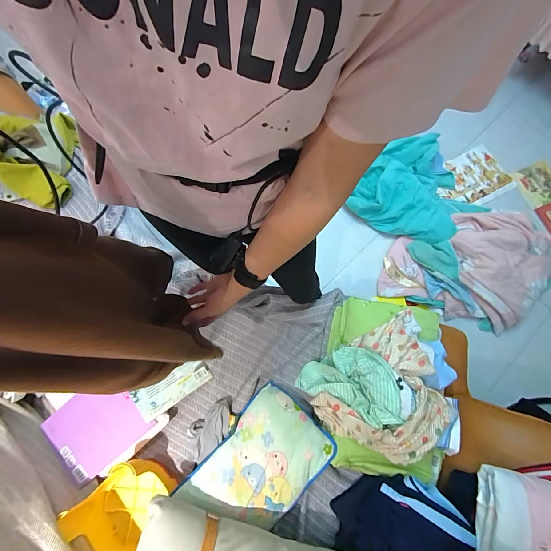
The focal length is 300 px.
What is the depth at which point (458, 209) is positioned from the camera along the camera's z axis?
149.6 centimetres

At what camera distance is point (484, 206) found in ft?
4.915

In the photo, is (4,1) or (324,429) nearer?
(4,1)

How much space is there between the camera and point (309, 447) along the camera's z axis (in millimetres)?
792

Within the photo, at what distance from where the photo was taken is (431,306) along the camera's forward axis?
132.5 cm

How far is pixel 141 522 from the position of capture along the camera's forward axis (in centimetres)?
83.0

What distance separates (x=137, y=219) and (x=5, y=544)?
0.881 metres

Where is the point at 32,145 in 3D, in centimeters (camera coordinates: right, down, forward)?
(-90.8, -48.5, 110.6)

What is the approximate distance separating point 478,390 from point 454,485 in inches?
27.33

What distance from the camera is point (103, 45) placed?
0.627 feet

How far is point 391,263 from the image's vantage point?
4.591 ft

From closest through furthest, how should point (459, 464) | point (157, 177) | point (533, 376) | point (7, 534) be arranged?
point (157, 177)
point (7, 534)
point (459, 464)
point (533, 376)

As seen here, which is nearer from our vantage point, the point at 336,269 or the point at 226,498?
the point at 226,498

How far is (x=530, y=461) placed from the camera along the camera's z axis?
0.746m

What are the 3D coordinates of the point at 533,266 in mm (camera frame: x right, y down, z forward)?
(1147, -40, 1313)

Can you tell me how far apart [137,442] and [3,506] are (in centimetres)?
28.0

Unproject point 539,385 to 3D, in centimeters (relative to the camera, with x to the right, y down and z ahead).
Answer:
(109.9, 45.9, 123.0)

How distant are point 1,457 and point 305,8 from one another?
3.570ft

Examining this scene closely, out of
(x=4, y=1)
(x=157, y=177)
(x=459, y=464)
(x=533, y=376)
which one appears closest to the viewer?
(x=4, y=1)

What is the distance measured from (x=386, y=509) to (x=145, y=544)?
551 mm

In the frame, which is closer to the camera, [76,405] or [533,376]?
[76,405]

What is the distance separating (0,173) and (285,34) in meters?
1.290

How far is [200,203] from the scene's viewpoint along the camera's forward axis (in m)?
0.376
